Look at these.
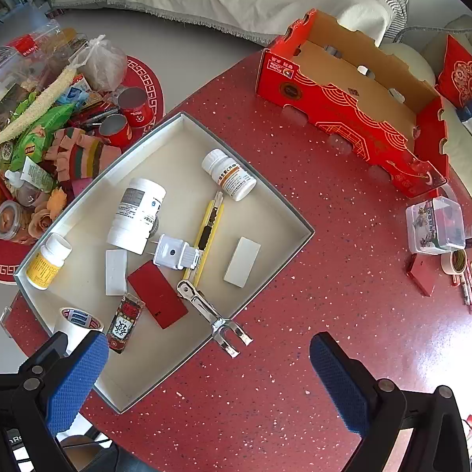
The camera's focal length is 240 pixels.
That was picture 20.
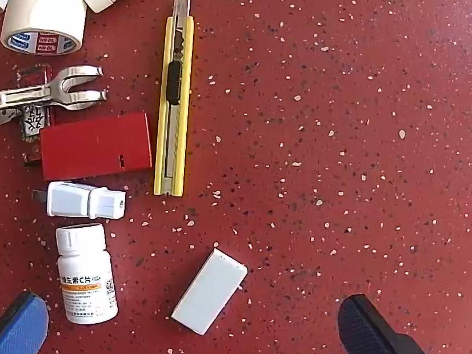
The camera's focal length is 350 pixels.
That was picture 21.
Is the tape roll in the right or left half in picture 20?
left
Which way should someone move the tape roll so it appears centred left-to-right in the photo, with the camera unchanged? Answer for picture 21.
right
